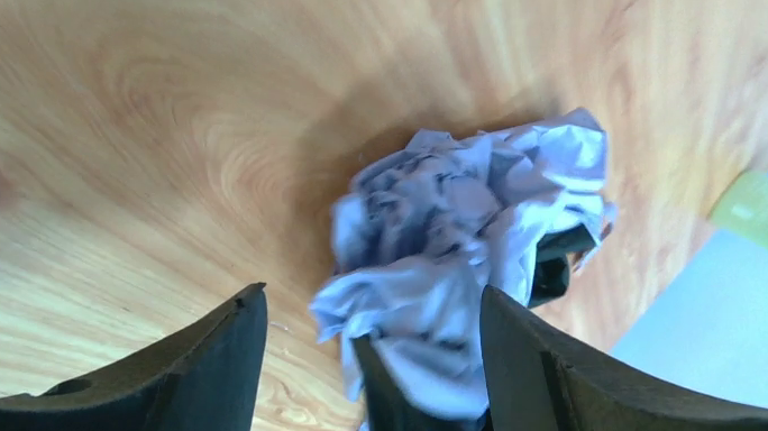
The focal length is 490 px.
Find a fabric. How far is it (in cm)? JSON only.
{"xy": [450, 210], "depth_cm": 20.0}
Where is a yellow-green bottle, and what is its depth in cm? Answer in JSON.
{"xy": [764, 210], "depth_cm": 60.9}
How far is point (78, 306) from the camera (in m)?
0.160
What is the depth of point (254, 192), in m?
0.180
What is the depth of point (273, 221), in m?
0.193
